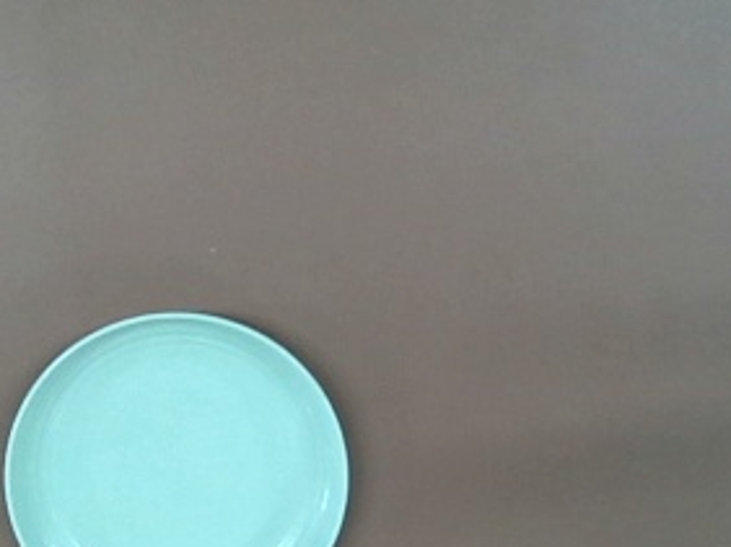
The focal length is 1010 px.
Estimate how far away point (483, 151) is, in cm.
57.8
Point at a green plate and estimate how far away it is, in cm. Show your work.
Location: (174, 457)
Endpoints: (6, 478), (346, 478)
Apparent size = 346 - 6 = 340 px
Physical size ~ 19.7 cm
Distance = focal length * physical size / apparent size = 1010 * 19.7 / 340 = 58.5 cm
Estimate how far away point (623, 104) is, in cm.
57.6
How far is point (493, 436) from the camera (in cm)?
60.5
